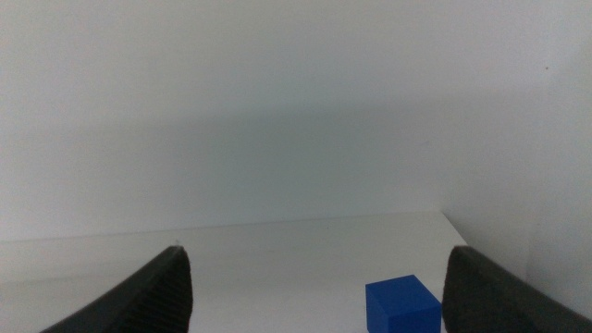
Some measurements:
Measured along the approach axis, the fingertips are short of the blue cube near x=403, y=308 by 17.6 centimetres.
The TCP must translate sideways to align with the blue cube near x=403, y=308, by 7.9 centimetres right.
